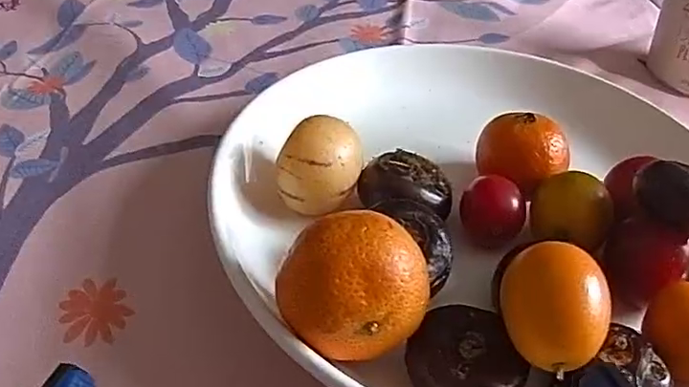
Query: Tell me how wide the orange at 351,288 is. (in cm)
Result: 4.4 centimeters
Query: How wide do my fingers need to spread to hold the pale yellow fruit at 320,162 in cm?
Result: 3.2 centimeters
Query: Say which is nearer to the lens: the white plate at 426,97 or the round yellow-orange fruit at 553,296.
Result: the round yellow-orange fruit
